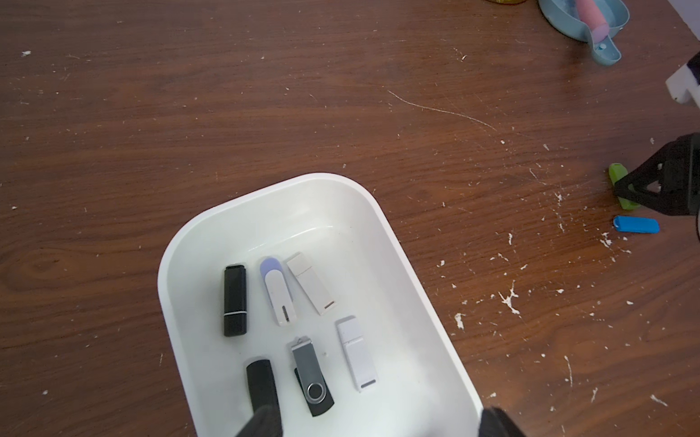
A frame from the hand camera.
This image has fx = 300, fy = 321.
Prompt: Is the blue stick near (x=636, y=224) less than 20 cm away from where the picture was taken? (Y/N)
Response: N

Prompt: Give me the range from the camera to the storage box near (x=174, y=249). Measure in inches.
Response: 8.8 in

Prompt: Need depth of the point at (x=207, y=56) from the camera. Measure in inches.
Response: 15.3 in

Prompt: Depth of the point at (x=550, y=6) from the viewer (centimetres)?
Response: 44.8 cm

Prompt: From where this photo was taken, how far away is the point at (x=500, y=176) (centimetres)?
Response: 34.6 cm

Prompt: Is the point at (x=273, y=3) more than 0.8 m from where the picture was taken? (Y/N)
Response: N

